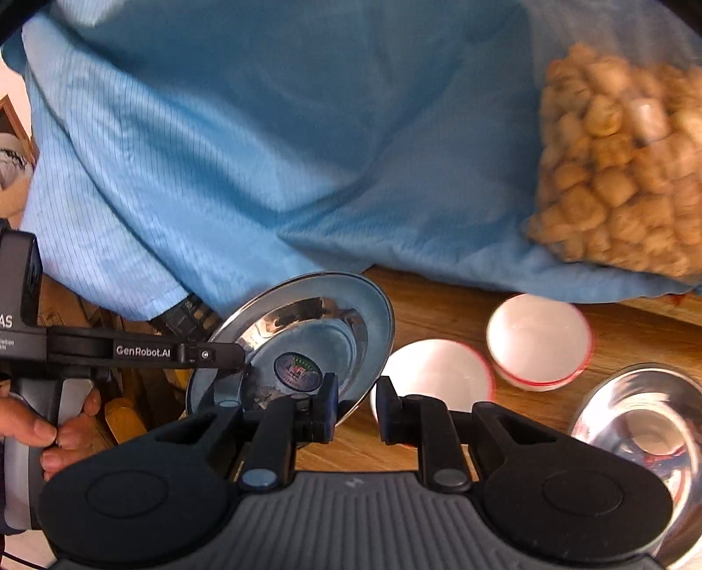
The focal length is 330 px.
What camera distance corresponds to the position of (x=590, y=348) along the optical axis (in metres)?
0.20

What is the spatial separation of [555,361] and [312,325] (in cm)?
18.3

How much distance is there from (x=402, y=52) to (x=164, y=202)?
0.774 ft

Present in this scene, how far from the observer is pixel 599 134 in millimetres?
131

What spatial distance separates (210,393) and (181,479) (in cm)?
15.1

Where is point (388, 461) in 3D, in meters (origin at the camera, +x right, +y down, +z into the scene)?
(0.025, 0.121, 0.228)

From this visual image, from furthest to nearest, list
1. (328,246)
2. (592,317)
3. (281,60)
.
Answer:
(328,246), (592,317), (281,60)

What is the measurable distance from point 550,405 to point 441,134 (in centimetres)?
25.0

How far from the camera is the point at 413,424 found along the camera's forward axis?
0.09 metres

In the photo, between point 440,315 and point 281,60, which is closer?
point 281,60

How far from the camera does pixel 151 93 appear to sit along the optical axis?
19.3 centimetres

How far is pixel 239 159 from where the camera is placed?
0.872 feet

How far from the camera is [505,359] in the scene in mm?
225

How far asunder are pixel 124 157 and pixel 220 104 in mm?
100

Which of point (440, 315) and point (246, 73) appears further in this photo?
point (440, 315)

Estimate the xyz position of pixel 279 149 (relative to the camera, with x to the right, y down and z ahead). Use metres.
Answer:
(-0.072, -0.148, 0.280)

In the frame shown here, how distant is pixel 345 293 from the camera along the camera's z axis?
0.703 feet

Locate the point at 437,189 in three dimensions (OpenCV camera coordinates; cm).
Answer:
(7.7, -10.9, 28.6)

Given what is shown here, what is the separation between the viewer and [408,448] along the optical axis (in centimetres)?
23.1

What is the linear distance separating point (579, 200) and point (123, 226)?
365 mm

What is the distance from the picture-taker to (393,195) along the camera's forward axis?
308 mm

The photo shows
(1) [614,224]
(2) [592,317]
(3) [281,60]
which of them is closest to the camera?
(1) [614,224]

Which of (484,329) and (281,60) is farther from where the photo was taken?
(484,329)
